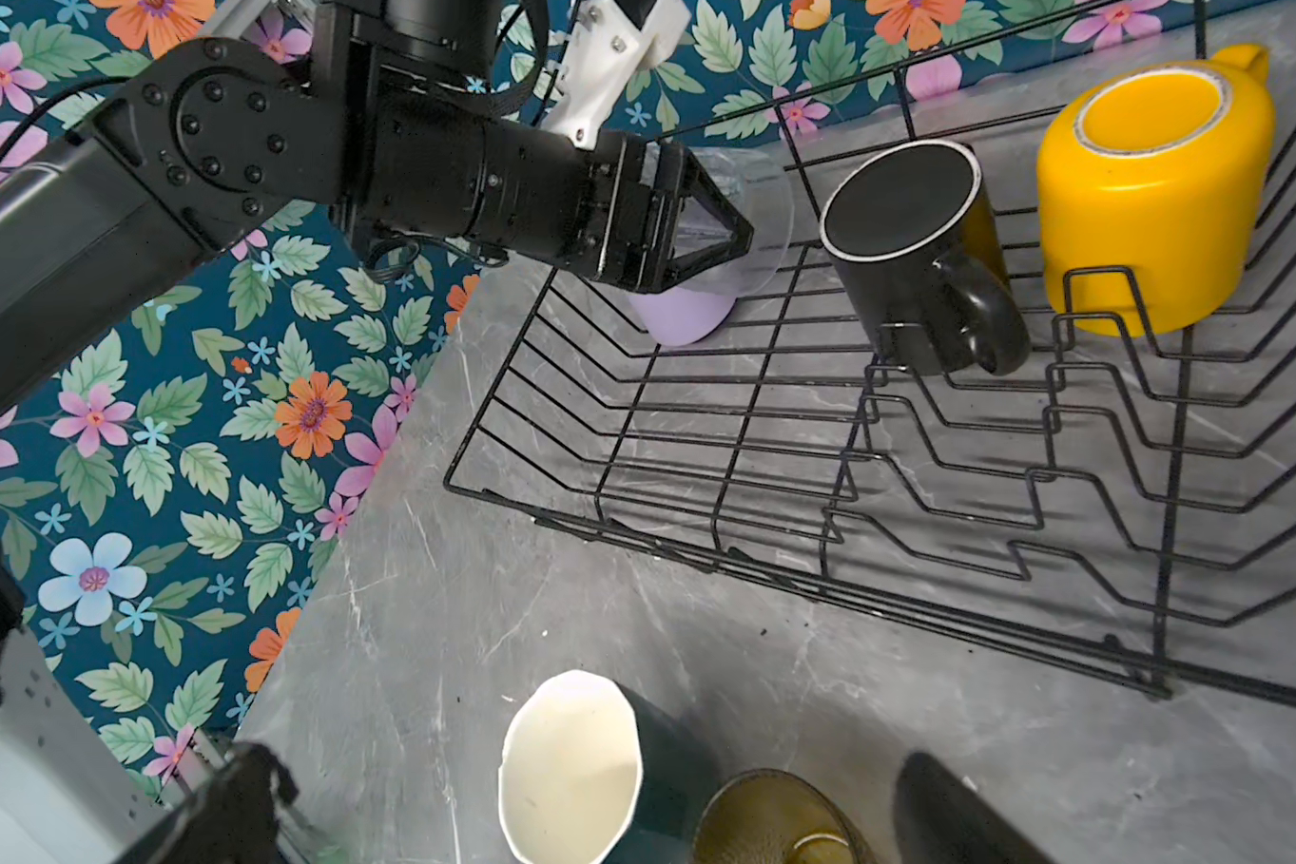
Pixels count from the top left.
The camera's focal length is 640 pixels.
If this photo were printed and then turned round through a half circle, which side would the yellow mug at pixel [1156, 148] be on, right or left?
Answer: left
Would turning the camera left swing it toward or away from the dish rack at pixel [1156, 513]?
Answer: away from
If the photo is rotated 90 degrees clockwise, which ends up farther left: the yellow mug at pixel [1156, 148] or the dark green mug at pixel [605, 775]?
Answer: the dark green mug
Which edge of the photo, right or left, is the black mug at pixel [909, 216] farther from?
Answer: left
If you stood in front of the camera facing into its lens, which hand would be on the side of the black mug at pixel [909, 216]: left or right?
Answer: left
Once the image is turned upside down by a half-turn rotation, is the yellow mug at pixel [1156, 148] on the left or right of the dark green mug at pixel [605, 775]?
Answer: left
